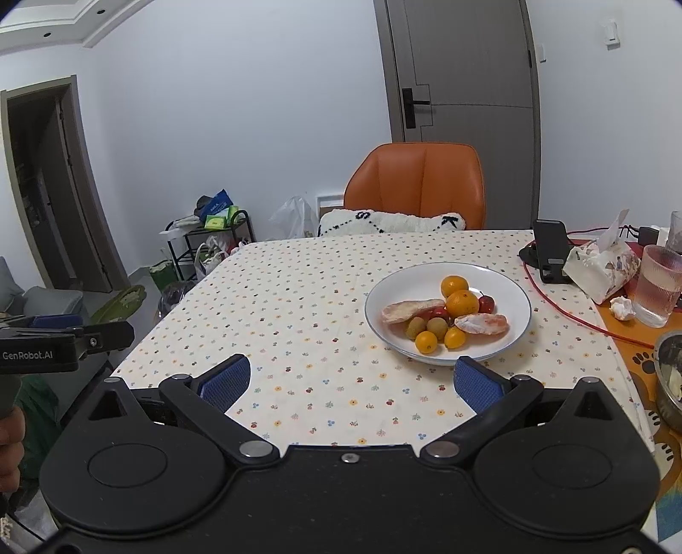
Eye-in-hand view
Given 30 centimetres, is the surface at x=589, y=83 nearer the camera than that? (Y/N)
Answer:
N
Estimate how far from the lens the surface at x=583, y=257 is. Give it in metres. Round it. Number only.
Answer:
0.38
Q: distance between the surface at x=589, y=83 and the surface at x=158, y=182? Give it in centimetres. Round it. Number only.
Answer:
274
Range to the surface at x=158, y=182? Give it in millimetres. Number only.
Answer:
2047
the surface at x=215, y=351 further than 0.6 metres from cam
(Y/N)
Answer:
N
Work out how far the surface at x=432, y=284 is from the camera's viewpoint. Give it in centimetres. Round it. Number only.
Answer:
45
